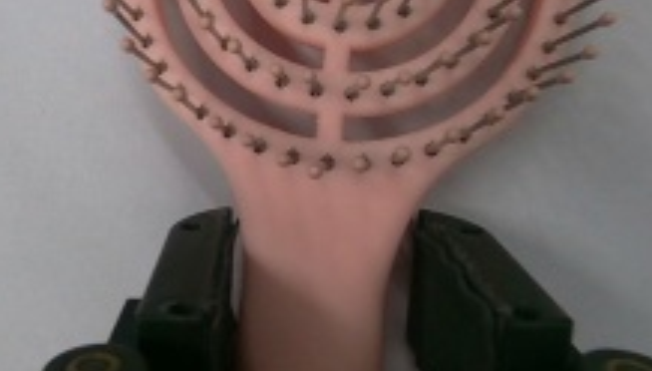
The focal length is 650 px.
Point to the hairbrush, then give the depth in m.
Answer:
(330, 154), 0.079 m

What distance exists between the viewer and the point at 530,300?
0.234 feet

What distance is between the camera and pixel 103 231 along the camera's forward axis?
0.109 metres

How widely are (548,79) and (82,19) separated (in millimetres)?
74

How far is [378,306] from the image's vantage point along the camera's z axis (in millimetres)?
82

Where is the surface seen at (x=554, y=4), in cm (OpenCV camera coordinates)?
(2.8, -2.2, 8.5)

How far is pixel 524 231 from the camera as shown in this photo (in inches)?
4.36

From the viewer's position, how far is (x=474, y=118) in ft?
0.265

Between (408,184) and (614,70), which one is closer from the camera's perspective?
(408,184)

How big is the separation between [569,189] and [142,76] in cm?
7.3

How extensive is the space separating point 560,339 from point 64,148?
83mm

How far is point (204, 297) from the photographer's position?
0.069m

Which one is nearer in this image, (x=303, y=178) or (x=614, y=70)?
(x=303, y=178)

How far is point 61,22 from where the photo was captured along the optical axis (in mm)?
108

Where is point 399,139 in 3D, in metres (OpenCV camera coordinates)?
(0.009, -0.006, 0.080)

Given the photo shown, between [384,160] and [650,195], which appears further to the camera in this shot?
[650,195]

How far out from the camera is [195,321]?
6.5 centimetres

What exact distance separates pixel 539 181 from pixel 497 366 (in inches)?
1.95
